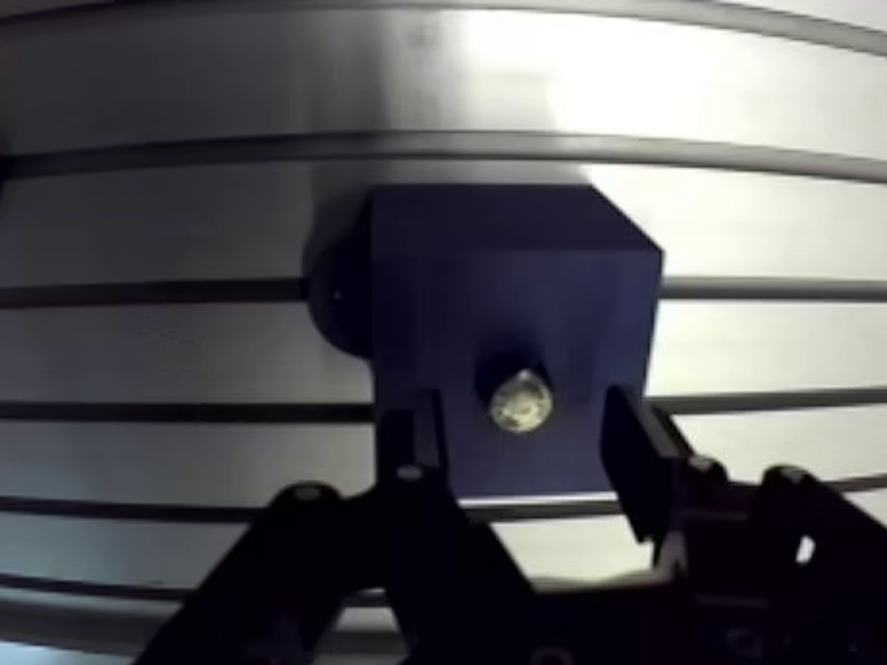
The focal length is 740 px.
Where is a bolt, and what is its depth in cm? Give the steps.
Pixel: (523, 396)
Edges: (499, 425), (543, 382)
Size in the image = sqrt((543 - 499)**2 + (425 - 382)**2) = 62 px
Real size ~ 1.6 cm
Depth = focal length * real size / size in the image = 740 * 1.6 / 62 = 19.1 cm
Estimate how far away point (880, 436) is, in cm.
28.9
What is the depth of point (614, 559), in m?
0.314
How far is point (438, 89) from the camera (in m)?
0.225
